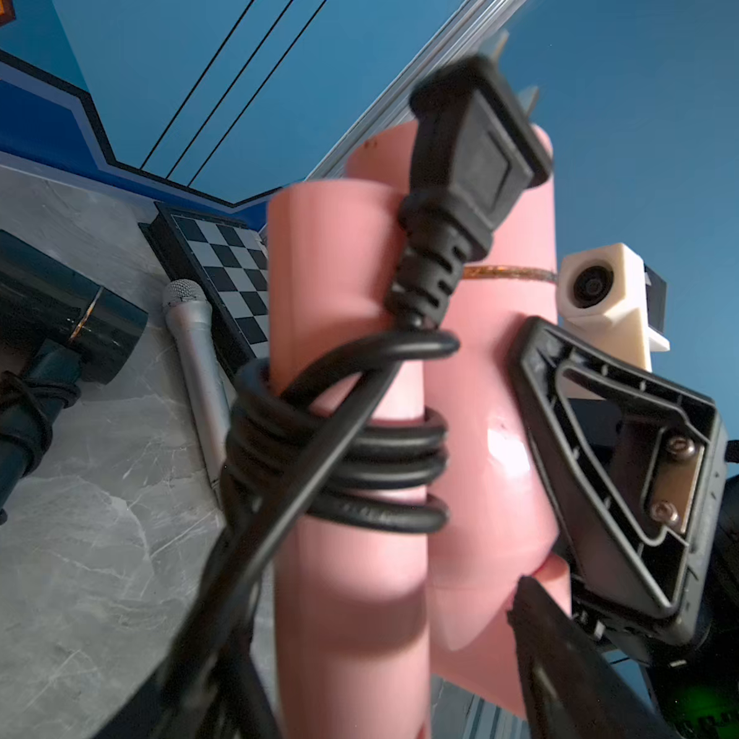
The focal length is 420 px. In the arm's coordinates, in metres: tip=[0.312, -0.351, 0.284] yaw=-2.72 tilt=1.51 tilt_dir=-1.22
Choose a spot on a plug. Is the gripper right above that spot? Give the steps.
Plug: at (473, 168)
Going straight down, the gripper lands at: (385, 600)
Error right in the image ~ -0.051 m, ignoring height (the point only appears right of the landing spot because of the viewpoint)
Error up in the image ~ 0.027 m
Image right, in the arm's axes = (cos(yaw), sin(yaw)) = (cos(-2.72), sin(-2.72)) = (-0.912, -0.409)
Image up, in the arm's axes = (-sin(yaw), cos(yaw)) = (0.409, -0.912)
Move = error right * image right + error up * image up = -0.051 * (-0.912, -0.409) + 0.027 * (0.409, -0.912) = (0.058, -0.004) m
Target = tip + move = (0.312, -0.351) + (0.058, -0.004) = (0.370, -0.355) m
Length of the move = sqrt(0.058**2 + (-0.004)**2) = 0.058 m
Lined up (within 0.02 m)? 0.058 >= 0.02, so no
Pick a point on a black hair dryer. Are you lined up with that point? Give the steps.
Black hair dryer: at (28, 302)
Going straight down, the gripper lands at: (385, 600)
Error right in the image ~ -0.143 m
Error up in the image ~ 0.216 m
Image right, in the arm's axes = (cos(yaw), sin(yaw)) = (cos(-2.72), sin(-2.72)) = (-0.912, -0.409)
Image up, in the arm's axes = (-sin(yaw), cos(yaw)) = (0.409, -0.912)
Move = error right * image right + error up * image up = -0.143 * (-0.912, -0.409) + 0.216 * (0.409, -0.912) = (0.219, -0.139) m
Target = tip + move = (0.312, -0.351) + (0.219, -0.139) = (0.531, -0.490) m
Length of the move = sqrt(0.219**2 + (-0.139)**2) = 0.259 m
Lined up (within 0.02 m)? 0.259 >= 0.02, so no
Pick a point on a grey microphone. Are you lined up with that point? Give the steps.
Grey microphone: at (195, 359)
Going straight down, the gripper lands at: (385, 600)
Error right in the image ~ -0.029 m
Error up in the image ~ 0.304 m
Image right, in the arm's axes = (cos(yaw), sin(yaw)) = (cos(-2.72), sin(-2.72)) = (-0.912, -0.409)
Image up, in the arm's axes = (-sin(yaw), cos(yaw)) = (0.409, -0.912)
Move = error right * image right + error up * image up = -0.029 * (-0.912, -0.409) + 0.304 * (0.409, -0.912) = (0.151, -0.265) m
Target = tip + move = (0.312, -0.351) + (0.151, -0.265) = (0.463, -0.616) m
Length of the move = sqrt(0.151**2 + (-0.265)**2) = 0.305 m
Lined up (within 0.02 m)? 0.305 >= 0.02, so no
